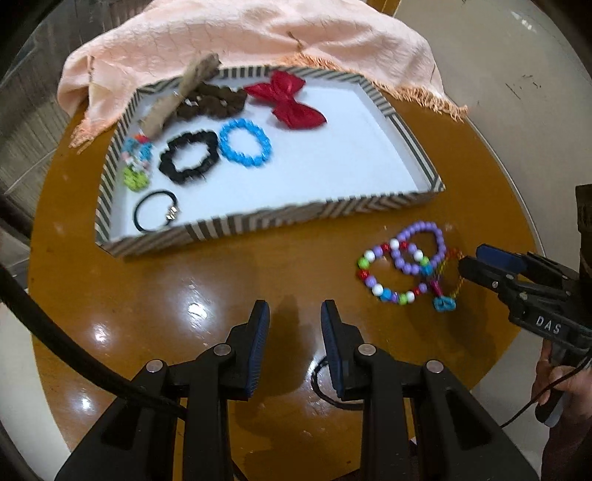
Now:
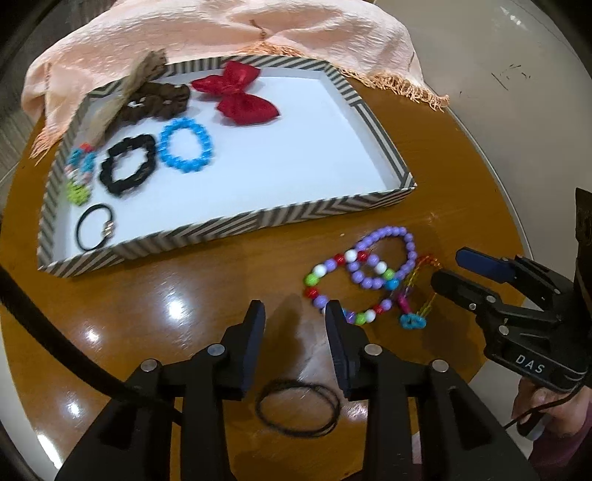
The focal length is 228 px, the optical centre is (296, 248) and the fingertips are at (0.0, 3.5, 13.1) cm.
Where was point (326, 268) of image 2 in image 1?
[374, 254]
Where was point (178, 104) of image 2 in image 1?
[234, 106]
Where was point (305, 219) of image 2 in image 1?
[354, 212]
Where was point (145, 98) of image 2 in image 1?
[202, 98]
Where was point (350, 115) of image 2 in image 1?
[385, 125]
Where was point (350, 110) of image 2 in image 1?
[384, 121]
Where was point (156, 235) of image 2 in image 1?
[218, 219]
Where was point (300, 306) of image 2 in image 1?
[349, 288]
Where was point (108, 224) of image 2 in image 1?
[171, 207]
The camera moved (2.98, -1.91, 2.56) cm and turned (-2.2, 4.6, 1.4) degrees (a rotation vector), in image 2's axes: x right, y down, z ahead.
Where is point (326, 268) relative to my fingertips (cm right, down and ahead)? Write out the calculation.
In image 1: (374, 254)
Lens distortion: too large to triangulate
Estimated depth ≈ 16.9 cm
Right of the camera = (x − centre x) × depth ÷ focal length = (326 − 296) × 16.9 ÷ 228 = 2.2 cm
Down from the camera = (y − centre y) × depth ÷ focal length = (268 − 248) × 16.9 ÷ 228 = 1.5 cm
From the fingertips = (right, down, depth) − fingertips = (2.2, 1.5, 16.9) − (0.0, 3.5, 13.1) = (2.2, -2.0, 3.8) cm
Is that point where the fingertips would close? no
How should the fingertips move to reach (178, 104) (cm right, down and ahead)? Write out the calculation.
In image 1: (234, 106)
Lens distortion: too large to triangulate
Estimated depth ≈ 17.2 cm
Right of the camera ≈ -11.8 cm
Down from the camera ≈ -14.4 cm
From the fingertips = (right, down, depth) − fingertips = (-11.8, -14.4, 17.2) − (0.0, 3.5, 13.1) = (-11.8, -17.9, 4.1) cm
Is that point where the fingertips would close? no
